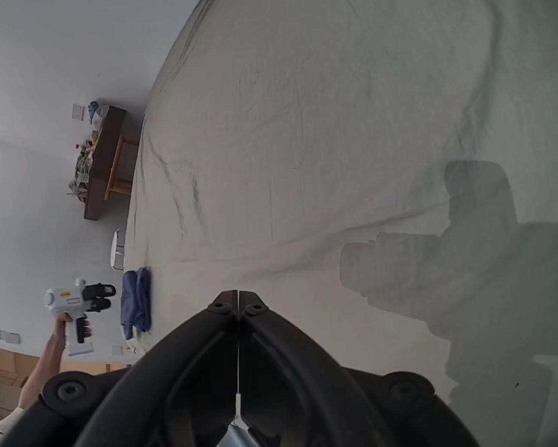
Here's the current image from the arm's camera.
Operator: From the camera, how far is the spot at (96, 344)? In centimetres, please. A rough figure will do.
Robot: 162 cm
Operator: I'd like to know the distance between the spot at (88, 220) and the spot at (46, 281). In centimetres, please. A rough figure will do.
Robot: 74 cm
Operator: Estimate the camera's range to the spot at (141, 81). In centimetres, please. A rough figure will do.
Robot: 122 cm
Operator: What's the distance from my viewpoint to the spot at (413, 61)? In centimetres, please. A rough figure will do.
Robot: 16 cm
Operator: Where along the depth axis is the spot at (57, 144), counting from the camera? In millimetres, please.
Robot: 1507 mm
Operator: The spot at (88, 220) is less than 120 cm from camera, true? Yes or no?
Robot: no
